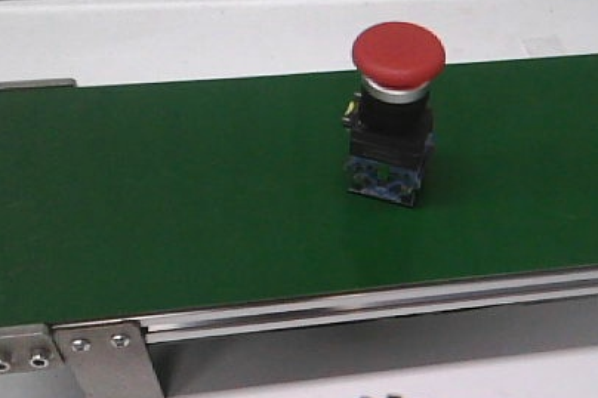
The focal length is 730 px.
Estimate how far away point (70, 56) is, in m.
0.51
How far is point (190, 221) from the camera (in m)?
0.33
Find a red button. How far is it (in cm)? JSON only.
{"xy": [398, 55], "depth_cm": 29.2}
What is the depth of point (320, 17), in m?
0.56
